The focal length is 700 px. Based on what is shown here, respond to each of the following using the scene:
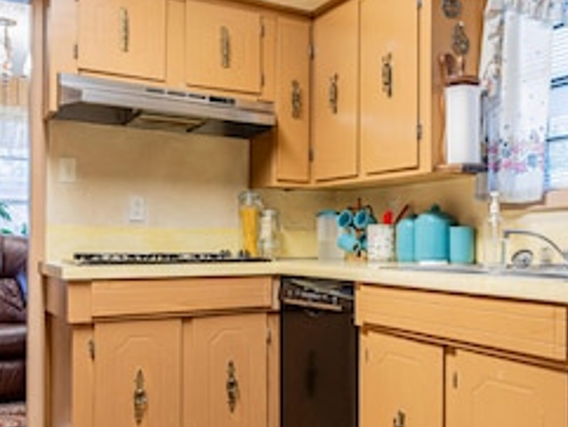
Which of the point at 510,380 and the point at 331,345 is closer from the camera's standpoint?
the point at 510,380

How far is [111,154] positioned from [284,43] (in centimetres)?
95

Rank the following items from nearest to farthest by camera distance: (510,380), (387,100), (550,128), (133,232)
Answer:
1. (510,380)
2. (550,128)
3. (387,100)
4. (133,232)

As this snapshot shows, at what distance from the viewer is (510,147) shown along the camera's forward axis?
8.33 ft

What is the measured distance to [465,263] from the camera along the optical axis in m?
2.76

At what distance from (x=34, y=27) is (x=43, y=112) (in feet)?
1.35

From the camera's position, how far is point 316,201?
3762 mm

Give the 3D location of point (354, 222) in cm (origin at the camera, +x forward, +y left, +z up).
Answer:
(335, -36, -5)

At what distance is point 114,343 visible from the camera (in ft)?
9.14

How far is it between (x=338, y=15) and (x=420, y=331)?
1747 millimetres

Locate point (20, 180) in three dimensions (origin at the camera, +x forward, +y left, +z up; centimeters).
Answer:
(689, 230, 29)

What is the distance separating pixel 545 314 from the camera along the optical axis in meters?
1.62

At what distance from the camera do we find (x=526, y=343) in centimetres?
168

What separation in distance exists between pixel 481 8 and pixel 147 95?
54.9 inches

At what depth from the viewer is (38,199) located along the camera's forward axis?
3.32 meters

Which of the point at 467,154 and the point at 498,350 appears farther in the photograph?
the point at 467,154

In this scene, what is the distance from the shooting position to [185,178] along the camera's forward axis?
357cm

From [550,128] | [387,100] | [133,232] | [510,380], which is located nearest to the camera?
[510,380]

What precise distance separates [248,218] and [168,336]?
0.89m

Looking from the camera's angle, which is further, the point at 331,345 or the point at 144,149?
the point at 144,149

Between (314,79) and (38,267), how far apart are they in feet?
4.95

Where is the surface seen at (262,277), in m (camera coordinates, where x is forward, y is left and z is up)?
(3.02, 0.07, -0.27)

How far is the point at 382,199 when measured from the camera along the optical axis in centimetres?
340
